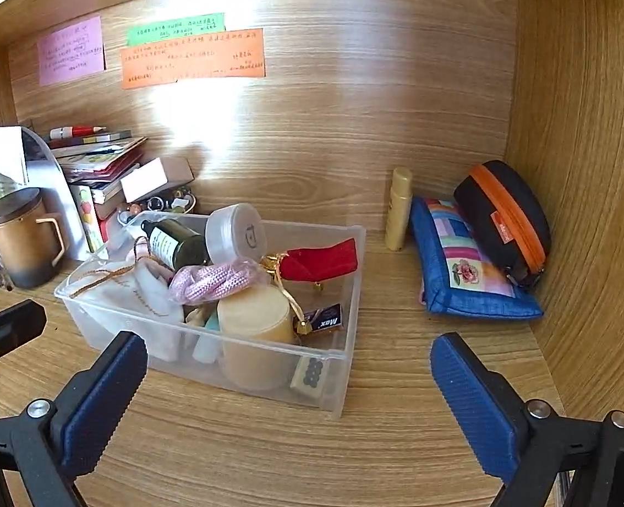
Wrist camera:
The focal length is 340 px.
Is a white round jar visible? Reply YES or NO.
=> YES
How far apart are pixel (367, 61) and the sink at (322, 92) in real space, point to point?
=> No sink in this image
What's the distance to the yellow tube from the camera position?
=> Roughly 0.401 m
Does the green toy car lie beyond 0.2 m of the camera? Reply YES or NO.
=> No green toy car visible
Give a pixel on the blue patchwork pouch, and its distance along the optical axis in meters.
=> (463, 270), 0.300 m
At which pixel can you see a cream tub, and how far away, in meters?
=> (257, 316), 0.237 m
